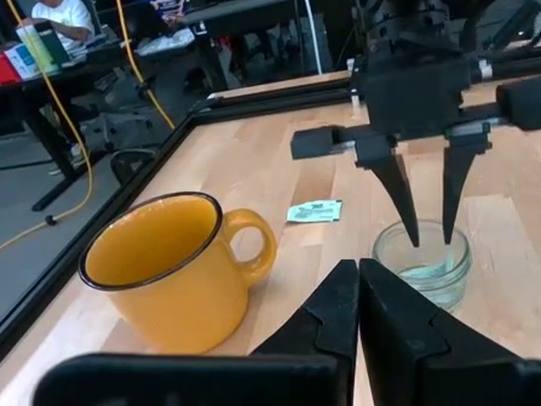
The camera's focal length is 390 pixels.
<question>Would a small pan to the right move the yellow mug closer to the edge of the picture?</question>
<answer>Yes</answer>
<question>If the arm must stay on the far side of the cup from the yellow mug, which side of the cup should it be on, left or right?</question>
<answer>Right</answer>
